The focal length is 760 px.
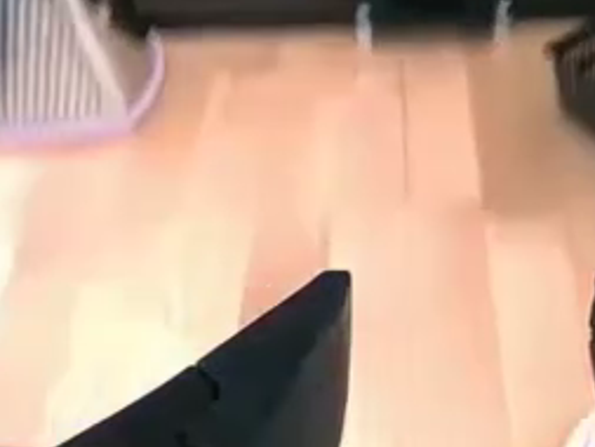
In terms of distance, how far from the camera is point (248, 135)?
0.531 meters

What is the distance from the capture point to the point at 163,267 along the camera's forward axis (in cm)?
46.2

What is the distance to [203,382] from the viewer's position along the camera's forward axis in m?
0.074

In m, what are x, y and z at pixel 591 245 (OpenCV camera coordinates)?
(0.173, 0.013, 0.432)

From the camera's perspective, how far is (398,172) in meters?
0.490

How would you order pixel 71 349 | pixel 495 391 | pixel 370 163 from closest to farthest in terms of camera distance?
pixel 495 391
pixel 71 349
pixel 370 163

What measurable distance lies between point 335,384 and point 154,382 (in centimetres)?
33.3

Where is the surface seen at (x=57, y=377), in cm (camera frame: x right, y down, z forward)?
(-12.3, 7.9, 42.1)

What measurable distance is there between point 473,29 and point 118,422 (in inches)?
22.07

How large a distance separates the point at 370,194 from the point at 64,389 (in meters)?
0.205

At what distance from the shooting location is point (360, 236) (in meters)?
0.458

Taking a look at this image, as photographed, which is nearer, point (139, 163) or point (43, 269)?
point (43, 269)

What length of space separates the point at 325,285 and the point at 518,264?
35.2 centimetres

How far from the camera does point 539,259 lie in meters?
0.429

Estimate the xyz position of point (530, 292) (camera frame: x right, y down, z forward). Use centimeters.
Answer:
(13.0, 3.9, 41.5)

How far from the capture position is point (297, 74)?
57.0cm

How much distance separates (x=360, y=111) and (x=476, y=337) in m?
0.200

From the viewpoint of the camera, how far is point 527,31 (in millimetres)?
577

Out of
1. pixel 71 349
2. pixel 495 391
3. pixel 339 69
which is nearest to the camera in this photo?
pixel 495 391

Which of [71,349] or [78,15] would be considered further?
[78,15]

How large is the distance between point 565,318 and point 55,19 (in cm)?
36.3

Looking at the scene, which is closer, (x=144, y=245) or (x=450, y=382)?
(x=450, y=382)

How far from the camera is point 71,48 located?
0.514 meters
